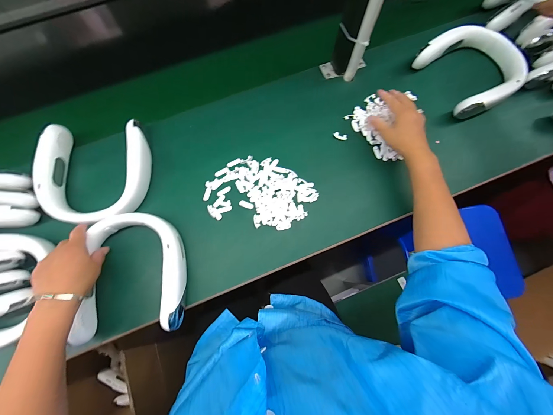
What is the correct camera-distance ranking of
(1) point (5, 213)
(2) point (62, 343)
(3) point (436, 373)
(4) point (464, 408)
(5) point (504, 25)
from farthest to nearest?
(5) point (504, 25) > (1) point (5, 213) > (2) point (62, 343) > (3) point (436, 373) > (4) point (464, 408)

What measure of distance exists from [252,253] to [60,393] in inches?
12.47

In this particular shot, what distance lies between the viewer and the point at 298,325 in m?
0.476

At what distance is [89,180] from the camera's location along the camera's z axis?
0.547m

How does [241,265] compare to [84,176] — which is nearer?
[241,265]

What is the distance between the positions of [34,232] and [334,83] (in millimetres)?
688

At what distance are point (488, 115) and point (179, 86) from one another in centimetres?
71.1

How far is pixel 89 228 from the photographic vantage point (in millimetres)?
427

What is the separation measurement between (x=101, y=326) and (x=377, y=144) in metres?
0.625

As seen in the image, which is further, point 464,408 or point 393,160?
point 393,160

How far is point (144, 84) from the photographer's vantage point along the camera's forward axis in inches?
22.36

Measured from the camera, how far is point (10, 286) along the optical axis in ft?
1.362

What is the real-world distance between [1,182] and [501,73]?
103.8 centimetres

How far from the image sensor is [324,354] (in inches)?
11.62

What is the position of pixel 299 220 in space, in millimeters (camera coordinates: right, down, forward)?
(45, 26, 468)

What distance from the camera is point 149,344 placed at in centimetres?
74.6

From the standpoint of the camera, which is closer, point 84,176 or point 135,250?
point 135,250

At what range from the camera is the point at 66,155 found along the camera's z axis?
0.488 metres

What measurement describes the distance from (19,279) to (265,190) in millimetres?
459

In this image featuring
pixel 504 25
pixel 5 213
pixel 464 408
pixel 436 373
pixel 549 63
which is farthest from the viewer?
pixel 504 25

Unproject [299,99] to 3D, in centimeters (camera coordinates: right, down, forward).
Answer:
(5.1, -24.2, 54.5)

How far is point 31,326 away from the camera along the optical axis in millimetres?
313

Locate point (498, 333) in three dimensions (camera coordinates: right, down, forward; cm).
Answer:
(24.2, 13.7, 26.4)
